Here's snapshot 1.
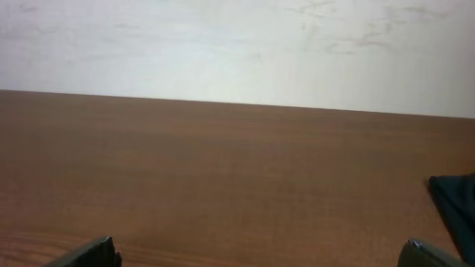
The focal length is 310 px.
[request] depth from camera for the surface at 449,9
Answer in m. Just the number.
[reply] 0.492
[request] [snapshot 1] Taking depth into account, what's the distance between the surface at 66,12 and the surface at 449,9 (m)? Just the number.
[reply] 0.698
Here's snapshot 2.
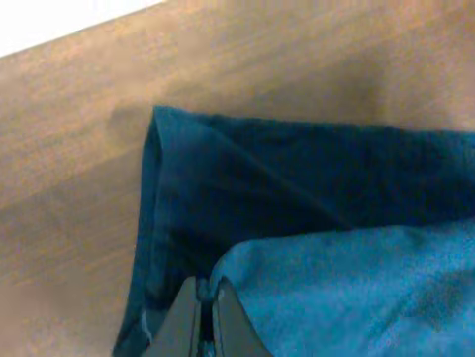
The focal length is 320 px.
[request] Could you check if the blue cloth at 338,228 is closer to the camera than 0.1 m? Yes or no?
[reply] no
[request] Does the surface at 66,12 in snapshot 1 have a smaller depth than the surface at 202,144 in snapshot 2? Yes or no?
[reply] no
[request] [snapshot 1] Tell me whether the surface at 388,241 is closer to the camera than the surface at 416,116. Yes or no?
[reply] yes
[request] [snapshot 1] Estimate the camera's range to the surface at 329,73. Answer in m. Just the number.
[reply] 0.577
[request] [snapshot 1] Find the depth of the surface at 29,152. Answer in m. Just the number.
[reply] 0.487
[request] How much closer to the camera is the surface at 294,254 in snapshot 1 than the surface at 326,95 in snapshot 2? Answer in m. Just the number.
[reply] 0.071
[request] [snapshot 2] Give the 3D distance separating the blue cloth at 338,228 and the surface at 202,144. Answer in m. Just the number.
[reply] 0.163
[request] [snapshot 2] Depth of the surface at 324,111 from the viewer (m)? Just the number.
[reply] 0.365
